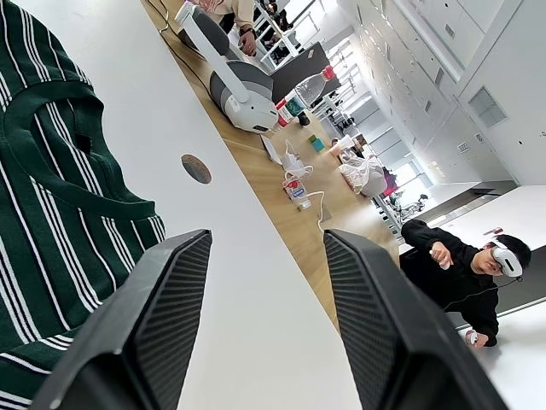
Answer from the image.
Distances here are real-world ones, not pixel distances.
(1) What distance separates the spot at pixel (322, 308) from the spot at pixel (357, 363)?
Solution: approximately 14.4 inches
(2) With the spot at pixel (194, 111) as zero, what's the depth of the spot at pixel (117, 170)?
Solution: approximately -7.9 inches
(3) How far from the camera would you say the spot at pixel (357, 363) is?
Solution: approximately 2.8 inches
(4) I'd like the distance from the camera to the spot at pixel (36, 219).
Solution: approximately 6.7 inches
